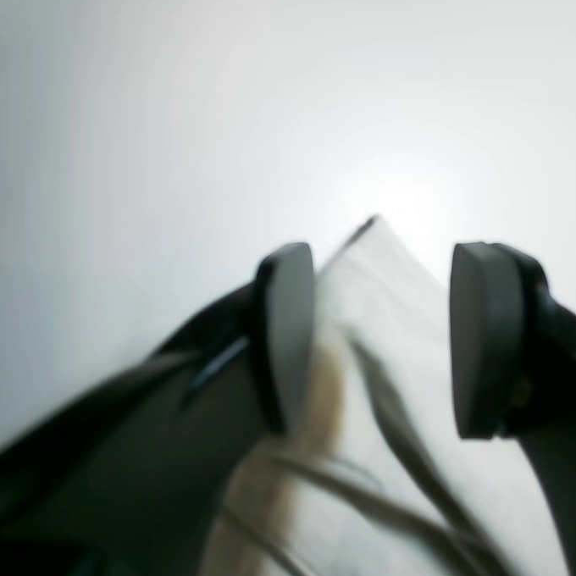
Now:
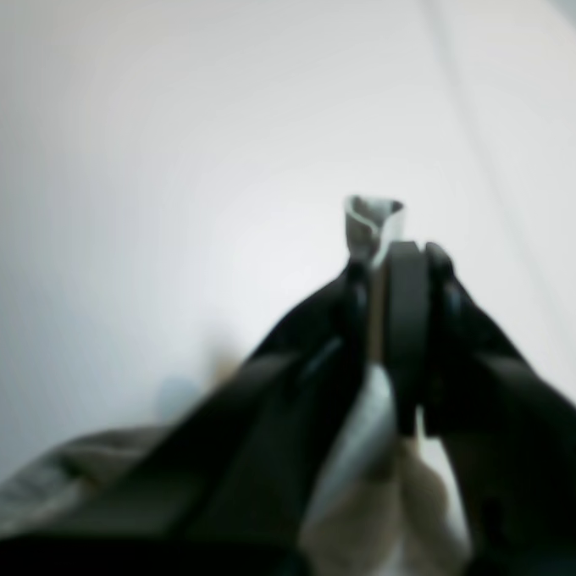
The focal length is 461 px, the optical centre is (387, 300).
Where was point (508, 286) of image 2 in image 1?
out of view
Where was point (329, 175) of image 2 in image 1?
[569, 50]
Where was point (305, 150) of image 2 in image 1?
[551, 25]
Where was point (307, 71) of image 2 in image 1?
out of view
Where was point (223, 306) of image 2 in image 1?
[494, 134]
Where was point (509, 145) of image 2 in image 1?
out of view
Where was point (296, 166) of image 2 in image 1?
[545, 37]
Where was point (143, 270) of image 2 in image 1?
[439, 92]
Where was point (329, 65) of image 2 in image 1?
out of view
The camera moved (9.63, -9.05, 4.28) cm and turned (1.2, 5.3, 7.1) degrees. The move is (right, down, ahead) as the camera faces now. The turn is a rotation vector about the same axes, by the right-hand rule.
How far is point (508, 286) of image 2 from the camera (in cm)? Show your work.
Match in image 1: out of view, so can't triangulate
Depth ≈ 27.8 cm
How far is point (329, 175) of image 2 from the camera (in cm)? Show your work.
Match in image 1: (569, 50)
Lens distortion: small
With the camera's turn undone = (569, 50) rotated by (-1.2, -5.3, -7.1) degrees = (490, 52)
Shift in x = 490 - 329 = 161 px
Pixels from centre = 490 - 387 = 103 px
Depth = (focal length * move right - pixels from centre * move ahead) / shift = (461 * 9.63 - 103 * 4.28) / 161 = (4439.43 - 440.84) / 161 = 3998.59 / 161 = 24.8 cm
